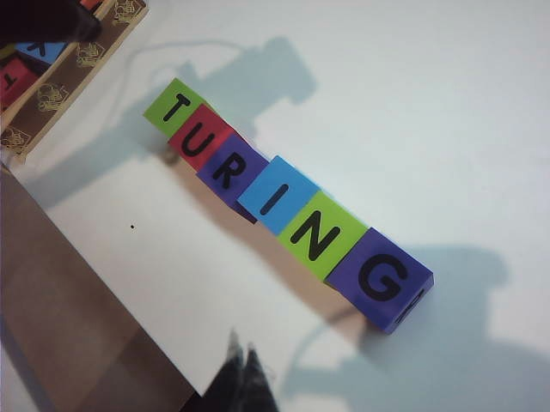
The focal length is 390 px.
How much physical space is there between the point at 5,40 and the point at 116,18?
36.5 centimetres

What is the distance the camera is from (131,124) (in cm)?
46.8

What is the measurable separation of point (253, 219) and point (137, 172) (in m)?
0.17

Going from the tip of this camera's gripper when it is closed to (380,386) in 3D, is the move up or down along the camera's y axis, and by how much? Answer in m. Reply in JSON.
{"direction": "down", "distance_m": 0.095}

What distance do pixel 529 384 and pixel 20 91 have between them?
0.60 metres

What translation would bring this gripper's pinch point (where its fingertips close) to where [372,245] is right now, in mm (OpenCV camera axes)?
(73, -9, 174)

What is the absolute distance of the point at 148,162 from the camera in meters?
0.44

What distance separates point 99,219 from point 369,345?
1.039 ft

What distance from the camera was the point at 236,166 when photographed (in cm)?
33.1

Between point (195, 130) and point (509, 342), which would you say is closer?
point (509, 342)

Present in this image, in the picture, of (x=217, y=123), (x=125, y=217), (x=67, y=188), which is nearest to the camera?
(x=217, y=123)

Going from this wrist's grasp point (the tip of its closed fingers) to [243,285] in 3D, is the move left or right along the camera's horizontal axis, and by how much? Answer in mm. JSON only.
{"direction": "left", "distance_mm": 24}

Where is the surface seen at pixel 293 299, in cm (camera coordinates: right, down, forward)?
(1.1, 8.1, 32.9)

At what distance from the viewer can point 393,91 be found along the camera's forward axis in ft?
1.18

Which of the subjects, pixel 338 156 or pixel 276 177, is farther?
pixel 338 156

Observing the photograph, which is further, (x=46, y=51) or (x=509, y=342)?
(x=46, y=51)

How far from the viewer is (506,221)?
0.29 metres

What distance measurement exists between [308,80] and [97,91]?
291 millimetres

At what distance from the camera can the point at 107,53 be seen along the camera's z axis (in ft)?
1.71

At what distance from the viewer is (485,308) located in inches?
10.94

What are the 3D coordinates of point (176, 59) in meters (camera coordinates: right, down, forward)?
(-0.126, -0.176, 0.476)

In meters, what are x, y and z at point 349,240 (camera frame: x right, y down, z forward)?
(0.049, 0.026, 0.276)

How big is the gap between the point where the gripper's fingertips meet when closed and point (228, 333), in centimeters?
25.8

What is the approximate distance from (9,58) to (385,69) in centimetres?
47.4

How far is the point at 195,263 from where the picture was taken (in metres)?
0.37

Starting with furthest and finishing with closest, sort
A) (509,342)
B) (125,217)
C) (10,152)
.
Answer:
1. (10,152)
2. (125,217)
3. (509,342)

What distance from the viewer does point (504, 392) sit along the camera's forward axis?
258 mm
